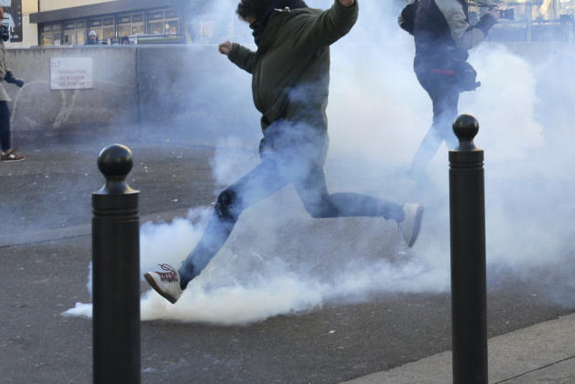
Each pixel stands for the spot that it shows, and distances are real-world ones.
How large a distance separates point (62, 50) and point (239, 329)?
941cm

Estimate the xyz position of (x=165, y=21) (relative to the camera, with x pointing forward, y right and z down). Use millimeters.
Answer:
(38008, -4201, -5861)

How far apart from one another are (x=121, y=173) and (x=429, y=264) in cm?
366

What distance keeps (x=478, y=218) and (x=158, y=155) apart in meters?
9.09

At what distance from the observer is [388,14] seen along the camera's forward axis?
13.6m

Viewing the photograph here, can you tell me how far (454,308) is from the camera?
3.45m

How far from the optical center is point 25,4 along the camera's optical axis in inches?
2175

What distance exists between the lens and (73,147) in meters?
13.4

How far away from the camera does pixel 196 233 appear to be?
560 centimetres

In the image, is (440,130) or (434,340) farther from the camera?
(440,130)

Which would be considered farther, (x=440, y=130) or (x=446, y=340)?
(x=440, y=130)

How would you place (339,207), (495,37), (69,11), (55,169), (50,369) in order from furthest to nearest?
(69,11)
(495,37)
(55,169)
(339,207)
(50,369)

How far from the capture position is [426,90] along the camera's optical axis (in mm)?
8010

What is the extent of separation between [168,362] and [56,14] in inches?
1935

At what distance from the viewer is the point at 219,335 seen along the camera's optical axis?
186 inches

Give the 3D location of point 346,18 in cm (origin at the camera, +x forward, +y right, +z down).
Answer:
(448, 24, -70)

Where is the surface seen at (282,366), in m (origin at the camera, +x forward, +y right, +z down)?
(4.25, -0.02, 0.67)

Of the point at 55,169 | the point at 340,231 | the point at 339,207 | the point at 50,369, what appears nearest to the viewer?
the point at 50,369

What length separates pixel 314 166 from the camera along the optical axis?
501 cm

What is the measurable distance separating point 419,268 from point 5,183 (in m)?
5.19

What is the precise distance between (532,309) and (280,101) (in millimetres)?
1498

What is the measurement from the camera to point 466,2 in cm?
781

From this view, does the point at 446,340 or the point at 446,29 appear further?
the point at 446,29
